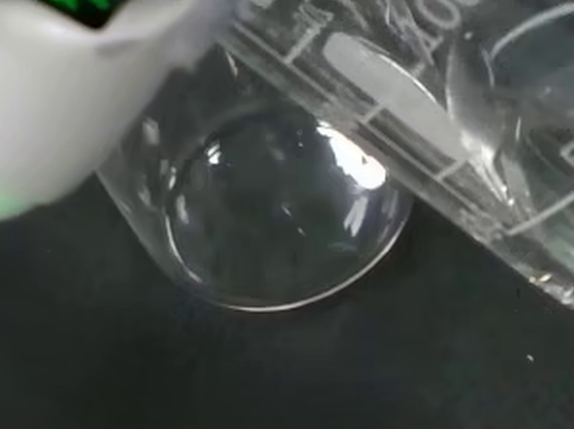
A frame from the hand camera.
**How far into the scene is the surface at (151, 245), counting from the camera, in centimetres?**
The depth is 26 cm.

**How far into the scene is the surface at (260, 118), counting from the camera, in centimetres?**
The depth is 27 cm.

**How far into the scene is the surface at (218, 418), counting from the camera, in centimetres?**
The depth is 24 cm.

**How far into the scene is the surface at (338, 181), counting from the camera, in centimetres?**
The depth is 26 cm.

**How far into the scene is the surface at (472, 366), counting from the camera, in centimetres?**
The depth is 23 cm.

